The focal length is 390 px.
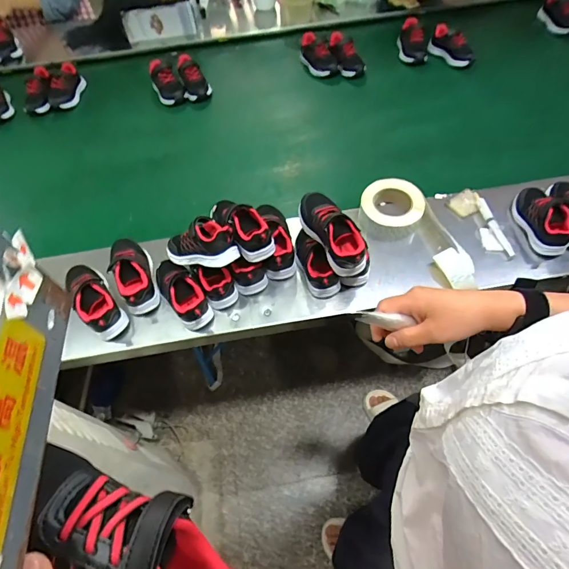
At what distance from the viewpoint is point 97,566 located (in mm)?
191

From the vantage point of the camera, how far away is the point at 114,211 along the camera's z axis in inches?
36.00

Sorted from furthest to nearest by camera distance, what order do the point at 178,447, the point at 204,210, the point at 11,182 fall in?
the point at 178,447 > the point at 11,182 > the point at 204,210

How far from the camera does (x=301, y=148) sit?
3.316 feet

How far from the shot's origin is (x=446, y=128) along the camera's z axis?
1019 mm

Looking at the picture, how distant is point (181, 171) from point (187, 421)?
2.629 ft

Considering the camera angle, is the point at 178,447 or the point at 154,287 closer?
the point at 154,287

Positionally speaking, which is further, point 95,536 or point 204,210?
point 204,210

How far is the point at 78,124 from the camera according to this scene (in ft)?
3.691

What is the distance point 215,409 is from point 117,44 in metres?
1.268

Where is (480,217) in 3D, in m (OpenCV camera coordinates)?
(0.397, -0.136, 0.787)

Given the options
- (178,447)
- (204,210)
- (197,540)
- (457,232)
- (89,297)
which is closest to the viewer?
(197,540)

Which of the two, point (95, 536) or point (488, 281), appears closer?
point (95, 536)

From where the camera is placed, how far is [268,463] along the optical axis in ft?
4.026

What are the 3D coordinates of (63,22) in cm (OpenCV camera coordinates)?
(-81.9, -97.2, 143.8)

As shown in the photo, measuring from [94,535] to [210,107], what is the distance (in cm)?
116.2

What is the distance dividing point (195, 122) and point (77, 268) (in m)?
0.589

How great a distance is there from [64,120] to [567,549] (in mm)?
1397

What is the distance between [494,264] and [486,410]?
1.962 ft

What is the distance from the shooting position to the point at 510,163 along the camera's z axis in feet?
3.778

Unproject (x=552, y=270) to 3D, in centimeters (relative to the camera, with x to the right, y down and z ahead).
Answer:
(50.5, -2.6, 73.0)

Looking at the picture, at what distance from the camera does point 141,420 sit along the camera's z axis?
1246 mm

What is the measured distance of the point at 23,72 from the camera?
1208mm
